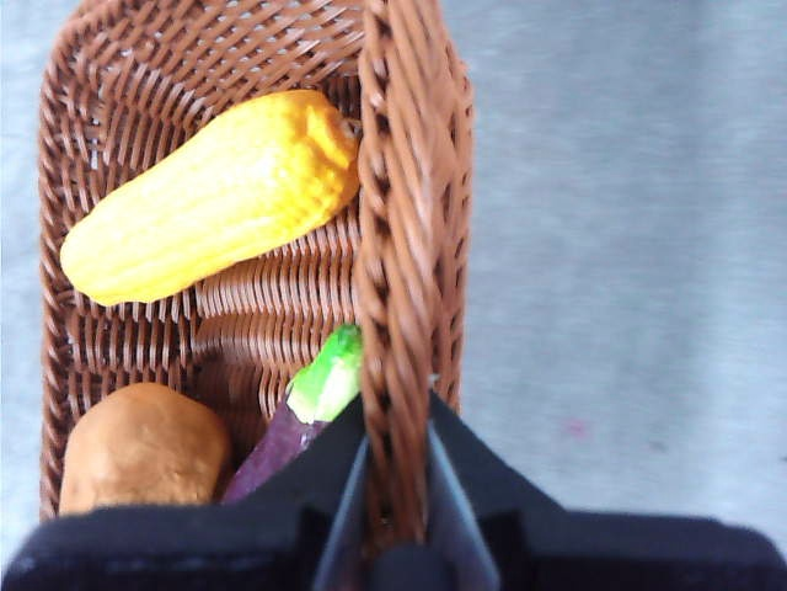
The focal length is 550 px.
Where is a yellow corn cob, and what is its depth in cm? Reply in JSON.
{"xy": [266, 172], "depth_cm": 15.5}
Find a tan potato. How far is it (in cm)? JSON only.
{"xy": [149, 443], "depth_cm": 18.2}
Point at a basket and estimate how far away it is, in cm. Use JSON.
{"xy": [140, 73], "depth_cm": 21.9}
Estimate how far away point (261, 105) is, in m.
0.17
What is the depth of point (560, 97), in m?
0.30
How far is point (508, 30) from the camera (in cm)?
31.3
